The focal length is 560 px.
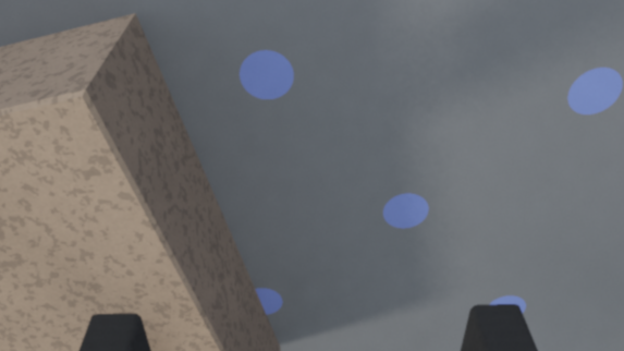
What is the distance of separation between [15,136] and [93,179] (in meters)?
0.015

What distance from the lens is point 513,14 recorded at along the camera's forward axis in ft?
0.411

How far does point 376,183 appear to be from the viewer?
15.3cm

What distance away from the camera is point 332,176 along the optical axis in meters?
0.151

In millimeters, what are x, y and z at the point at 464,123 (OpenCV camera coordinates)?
(39, -13, 142)

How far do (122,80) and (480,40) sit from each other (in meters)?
0.080

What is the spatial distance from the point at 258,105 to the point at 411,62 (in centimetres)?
3.8

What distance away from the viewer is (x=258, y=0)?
0.401ft

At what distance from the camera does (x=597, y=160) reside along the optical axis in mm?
150

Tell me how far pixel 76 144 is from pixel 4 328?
5.9 cm

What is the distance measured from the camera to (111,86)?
104 millimetres

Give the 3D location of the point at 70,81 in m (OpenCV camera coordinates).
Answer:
(-0.043, -0.017, 0.098)

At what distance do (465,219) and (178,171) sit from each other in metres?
0.083

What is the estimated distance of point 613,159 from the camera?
0.491 feet

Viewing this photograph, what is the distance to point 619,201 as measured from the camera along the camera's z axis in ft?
0.519

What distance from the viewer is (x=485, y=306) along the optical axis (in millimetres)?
108

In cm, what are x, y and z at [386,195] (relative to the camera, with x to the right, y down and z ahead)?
(2.1, 0.6, 15.5)

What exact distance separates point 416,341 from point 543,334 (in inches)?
1.73
